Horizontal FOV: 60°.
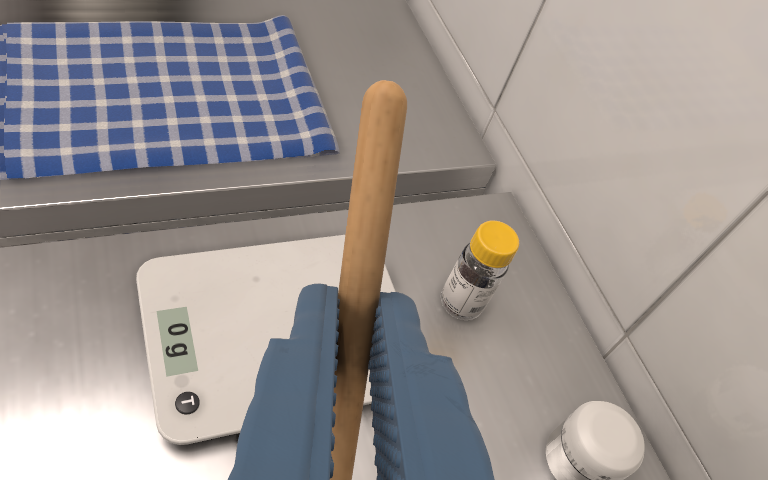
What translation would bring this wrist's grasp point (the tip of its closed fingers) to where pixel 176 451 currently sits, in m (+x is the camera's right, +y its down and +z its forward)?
(-0.146, 0.132, 0.295)

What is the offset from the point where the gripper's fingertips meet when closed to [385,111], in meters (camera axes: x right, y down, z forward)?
(0.010, -0.061, -0.027)

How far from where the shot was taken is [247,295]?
577 mm

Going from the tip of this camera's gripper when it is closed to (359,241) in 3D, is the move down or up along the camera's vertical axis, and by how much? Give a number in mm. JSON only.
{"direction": "up", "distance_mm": 26}

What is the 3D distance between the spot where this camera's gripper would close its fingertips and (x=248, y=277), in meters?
0.40

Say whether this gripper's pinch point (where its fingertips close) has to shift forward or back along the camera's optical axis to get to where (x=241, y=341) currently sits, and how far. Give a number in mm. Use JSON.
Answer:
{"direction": "forward", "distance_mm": 342}

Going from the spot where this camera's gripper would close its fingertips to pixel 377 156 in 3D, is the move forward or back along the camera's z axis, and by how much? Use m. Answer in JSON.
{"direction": "back", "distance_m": 0.024}

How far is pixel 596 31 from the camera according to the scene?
0.60m

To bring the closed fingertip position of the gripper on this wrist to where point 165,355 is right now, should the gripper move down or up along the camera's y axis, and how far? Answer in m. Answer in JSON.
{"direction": "down", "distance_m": 0.065}

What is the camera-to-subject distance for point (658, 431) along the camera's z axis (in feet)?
1.94

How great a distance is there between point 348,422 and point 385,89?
9.9 centimetres

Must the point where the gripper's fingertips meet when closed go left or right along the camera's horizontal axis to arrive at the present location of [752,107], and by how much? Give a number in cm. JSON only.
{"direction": "right", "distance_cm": 26.6}

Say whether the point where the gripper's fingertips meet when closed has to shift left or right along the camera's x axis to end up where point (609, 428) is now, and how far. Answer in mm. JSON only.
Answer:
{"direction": "right", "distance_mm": 186}

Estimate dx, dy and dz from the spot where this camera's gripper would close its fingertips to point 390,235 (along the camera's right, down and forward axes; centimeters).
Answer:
(1.6, -3.1, 47.1)

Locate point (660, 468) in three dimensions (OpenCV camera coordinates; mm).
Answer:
(241, 199, 583)

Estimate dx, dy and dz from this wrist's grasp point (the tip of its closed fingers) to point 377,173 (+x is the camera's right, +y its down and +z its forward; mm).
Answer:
(7, -44, -23)

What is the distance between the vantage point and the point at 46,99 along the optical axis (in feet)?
2.24

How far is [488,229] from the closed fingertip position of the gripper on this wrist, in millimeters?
378
